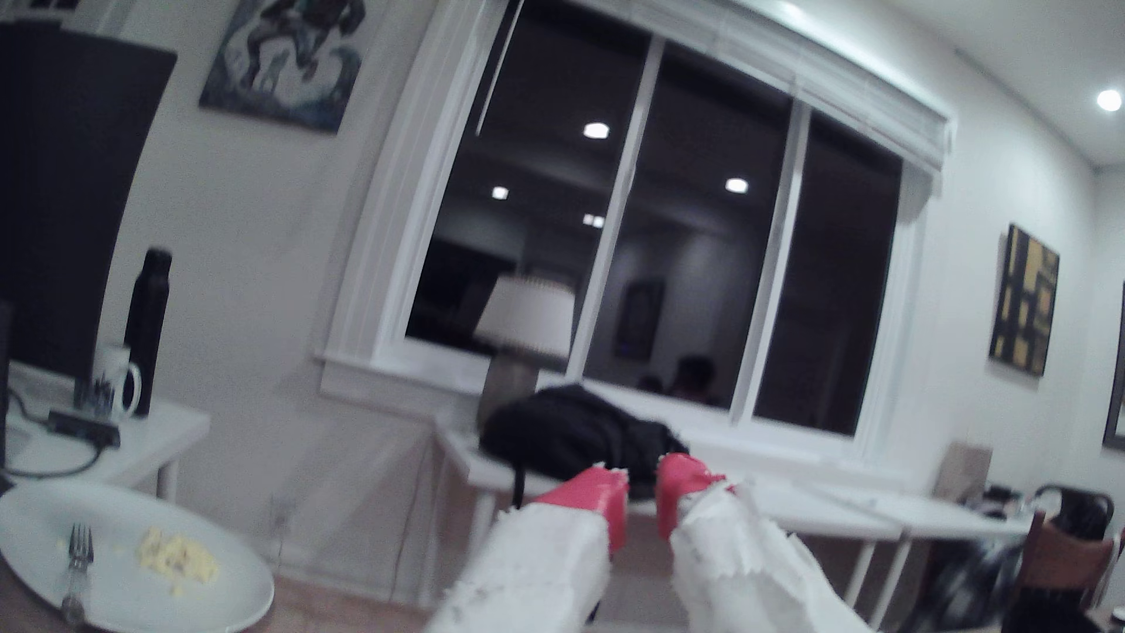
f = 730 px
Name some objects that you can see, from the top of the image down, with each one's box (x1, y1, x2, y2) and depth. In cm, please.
- framed painting: [199, 0, 386, 132]; 184.4 cm
- black monitor: [0, 25, 176, 378]; 60.8 cm
- framed painting: [990, 224, 1059, 377]; 275.8 cm
- black bottle: [124, 247, 172, 417]; 96.9 cm
- table lamp: [473, 275, 575, 431]; 173.5 cm
- framed painting: [613, 279, 664, 362]; 226.7 cm
- white mug: [90, 343, 142, 421]; 90.3 cm
- black power adapter: [45, 410, 121, 449]; 73.4 cm
- metal fork: [61, 523, 94, 629]; 37.7 cm
- scrambled egg: [137, 527, 219, 595]; 44.0 cm

